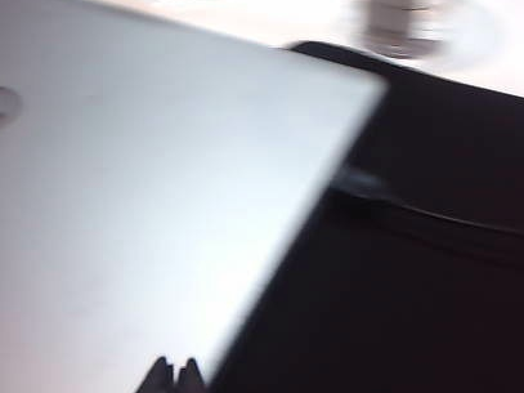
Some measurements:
Which way to the laptop from the tool tip, left or right?
(a) left
(b) right
a
Measured only along the gripper's pointing direction, how far away from the fingertips is the laptop?
(a) 77 millimetres
(b) 45 millimetres
(c) 132 millimetres
(d) 27 millimetres
c
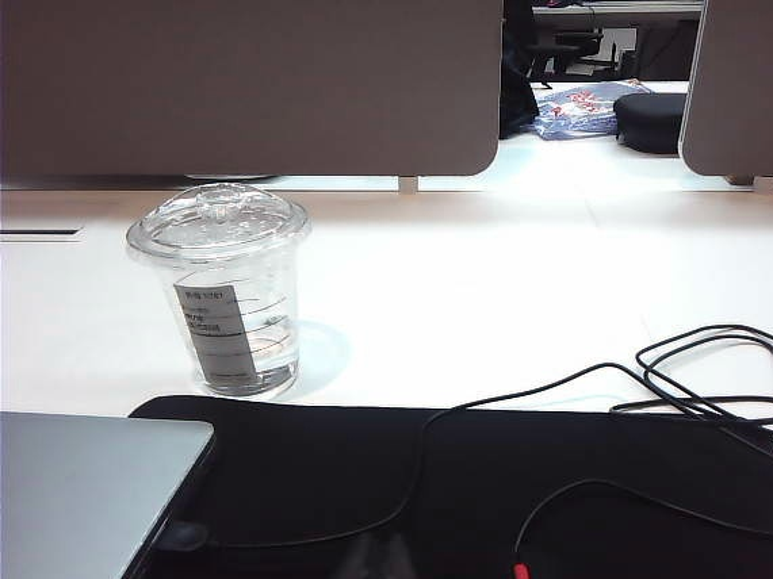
Which way to the laptop near <95, 486> from the tool tip, left or right?
(a) right
(b) left
b
Measured only along the gripper's pointing direction, how far away from the fingertips is the laptop near <95, 486>?
(a) 136 millimetres
(b) 28 millimetres
(c) 62 millimetres
a
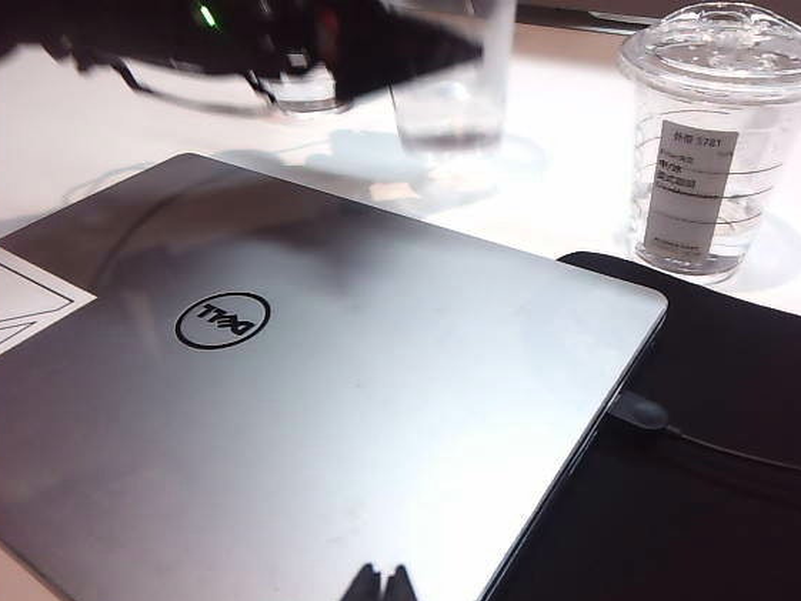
Which way to the laptop from the tool tip, left or right?
(a) left
(b) right
a
Measured only along the gripper's pointing direction, how far away from the fingertips is the laptop?
(a) 141 millimetres
(b) 86 millimetres
a
